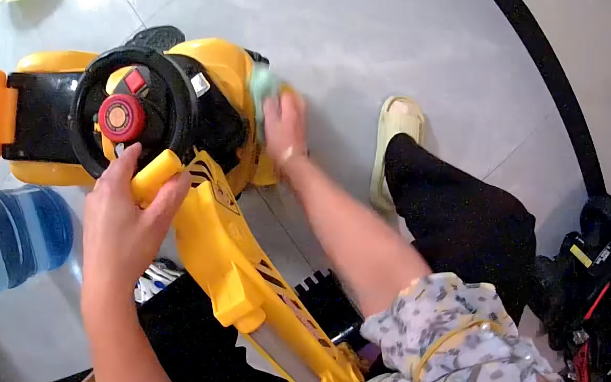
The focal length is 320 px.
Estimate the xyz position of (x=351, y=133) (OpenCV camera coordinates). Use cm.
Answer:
(10.2, -12.2, 68.2)

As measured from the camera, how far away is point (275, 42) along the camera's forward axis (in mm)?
663

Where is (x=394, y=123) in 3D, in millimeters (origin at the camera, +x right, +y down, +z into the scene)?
(186, -134, 628)

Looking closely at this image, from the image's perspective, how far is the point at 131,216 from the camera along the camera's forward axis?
0.22 meters

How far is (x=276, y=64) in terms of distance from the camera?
2.200ft

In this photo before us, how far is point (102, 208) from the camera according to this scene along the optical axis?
20.7 centimetres

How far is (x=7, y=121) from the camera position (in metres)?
0.41

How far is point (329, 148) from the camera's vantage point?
689 millimetres

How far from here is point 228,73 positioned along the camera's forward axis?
0.47 m

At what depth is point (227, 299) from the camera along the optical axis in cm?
24.8

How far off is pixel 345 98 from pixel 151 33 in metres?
0.45

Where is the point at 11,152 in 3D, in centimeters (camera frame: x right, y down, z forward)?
(-56.9, -6.6, 42.4)

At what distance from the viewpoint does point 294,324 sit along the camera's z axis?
27.7cm

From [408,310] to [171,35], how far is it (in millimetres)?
674
